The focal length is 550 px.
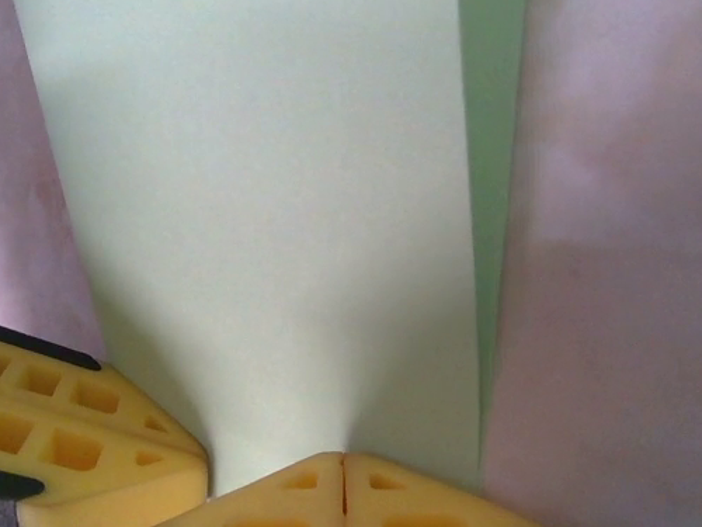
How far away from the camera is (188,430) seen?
12.3 centimetres

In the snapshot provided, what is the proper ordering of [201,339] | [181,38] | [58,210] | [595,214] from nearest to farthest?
[595,214]
[181,38]
[201,339]
[58,210]

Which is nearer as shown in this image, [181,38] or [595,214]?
[595,214]

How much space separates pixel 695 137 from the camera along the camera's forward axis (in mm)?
56

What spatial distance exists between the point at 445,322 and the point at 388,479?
2.6 centimetres

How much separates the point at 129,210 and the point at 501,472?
0.278 feet

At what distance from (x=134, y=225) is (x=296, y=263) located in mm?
44

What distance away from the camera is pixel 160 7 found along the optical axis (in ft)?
0.29

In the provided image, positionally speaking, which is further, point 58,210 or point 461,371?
point 58,210

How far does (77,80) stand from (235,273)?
0.05 metres

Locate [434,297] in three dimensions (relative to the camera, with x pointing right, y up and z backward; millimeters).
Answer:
(11, -5, -74)

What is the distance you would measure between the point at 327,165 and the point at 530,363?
1.50 inches

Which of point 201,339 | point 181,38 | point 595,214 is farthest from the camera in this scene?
point 201,339

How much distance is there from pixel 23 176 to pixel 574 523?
16.6 cm

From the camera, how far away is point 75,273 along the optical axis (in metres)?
0.15

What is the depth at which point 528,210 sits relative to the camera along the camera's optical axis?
68 mm

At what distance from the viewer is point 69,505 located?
0.297ft

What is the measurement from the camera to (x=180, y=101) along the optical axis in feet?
0.30

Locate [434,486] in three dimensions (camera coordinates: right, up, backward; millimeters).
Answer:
(12, -31, -77)

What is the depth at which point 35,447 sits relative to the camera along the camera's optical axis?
9.9cm

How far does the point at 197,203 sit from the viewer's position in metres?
0.10

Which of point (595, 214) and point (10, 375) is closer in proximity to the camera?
point (595, 214)

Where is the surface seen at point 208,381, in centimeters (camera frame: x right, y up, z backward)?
(-2.9, -2.4, -11.2)
